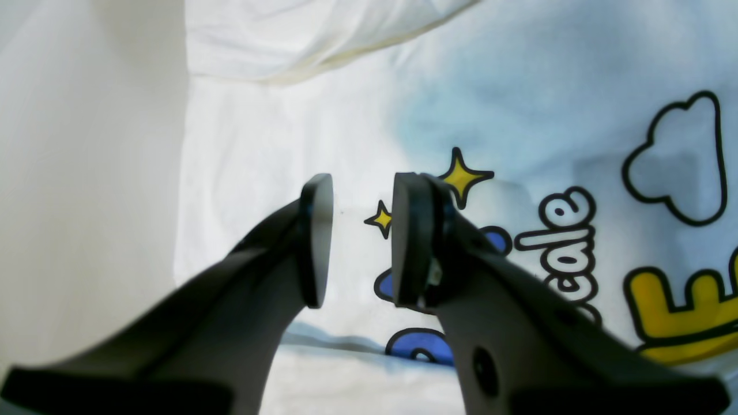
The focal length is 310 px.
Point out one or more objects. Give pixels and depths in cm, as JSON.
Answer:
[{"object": "t-shirt", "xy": [519, 114], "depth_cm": 15.2}, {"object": "small yellow star", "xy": [380, 220], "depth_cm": 17.8}, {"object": "larger yellow star", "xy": [463, 175], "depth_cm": 16.3}, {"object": "bare table", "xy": [87, 173], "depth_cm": 23.2}]

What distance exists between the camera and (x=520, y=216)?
0.159m

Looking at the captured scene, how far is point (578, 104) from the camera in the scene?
0.474 feet

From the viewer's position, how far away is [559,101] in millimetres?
146

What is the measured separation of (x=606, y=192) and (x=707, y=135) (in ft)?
0.145

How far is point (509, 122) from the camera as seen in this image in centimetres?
15.4

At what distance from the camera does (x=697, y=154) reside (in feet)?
0.442

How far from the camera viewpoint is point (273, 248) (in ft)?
0.265

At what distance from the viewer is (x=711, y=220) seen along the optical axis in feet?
0.449

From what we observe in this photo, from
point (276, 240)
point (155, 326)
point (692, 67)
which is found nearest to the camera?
point (155, 326)

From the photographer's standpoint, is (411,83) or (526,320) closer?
(526,320)

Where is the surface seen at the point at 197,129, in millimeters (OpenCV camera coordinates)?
(-111, -51, 195)

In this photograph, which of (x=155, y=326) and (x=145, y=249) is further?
(x=145, y=249)

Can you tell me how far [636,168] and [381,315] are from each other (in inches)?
5.84

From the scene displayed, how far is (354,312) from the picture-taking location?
19.0cm

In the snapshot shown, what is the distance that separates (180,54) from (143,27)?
35mm

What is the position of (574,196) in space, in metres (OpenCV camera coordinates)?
(0.096, -0.007, 0.151)

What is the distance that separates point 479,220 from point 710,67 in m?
0.114
